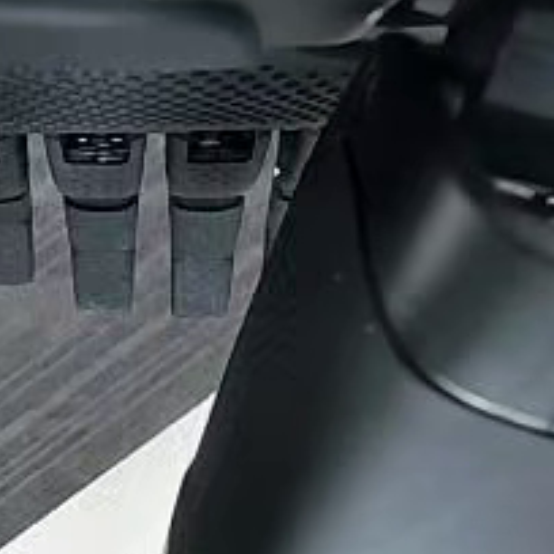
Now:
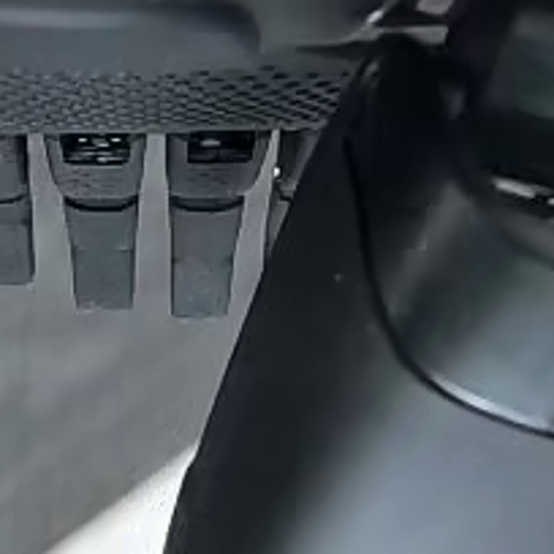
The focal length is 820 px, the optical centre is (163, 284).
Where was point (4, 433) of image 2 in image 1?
[16, 376]
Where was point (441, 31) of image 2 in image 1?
on the gripper
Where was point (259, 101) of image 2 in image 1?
on the gripper
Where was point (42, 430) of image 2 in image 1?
[53, 376]
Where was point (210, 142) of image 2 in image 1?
on the gripper
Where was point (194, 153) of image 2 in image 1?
on the gripper
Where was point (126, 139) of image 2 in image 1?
on the gripper
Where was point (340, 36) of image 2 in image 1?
on the gripper
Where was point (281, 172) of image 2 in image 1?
on the gripper
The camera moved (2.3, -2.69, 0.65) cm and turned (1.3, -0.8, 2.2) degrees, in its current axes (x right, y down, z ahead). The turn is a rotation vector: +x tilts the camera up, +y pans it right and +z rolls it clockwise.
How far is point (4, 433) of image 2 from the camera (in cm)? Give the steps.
Same point in image 1: (16, 376)
Lens distortion: small
Without the rotation = (16, 376) rotated by (-1.3, 0.8, -2.2) degrees = (31, 400)
Shift in y = 400 - 433 = -33 px
Pixels from centre = 400 - 284 = 116 px
Depth = (focal length · move down - pixels from centre · move ahead) / shift = (820 · (-2.69) - 116 · 0.65) / (-33) = (-2205.8 - 75.4) / (-33) = -2281.2 / (-33) = 69.1 cm
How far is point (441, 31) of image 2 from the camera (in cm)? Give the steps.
Same point in image 1: it moves with the camera, so can't triangulate
Depth by eye ≈ 6.4 cm
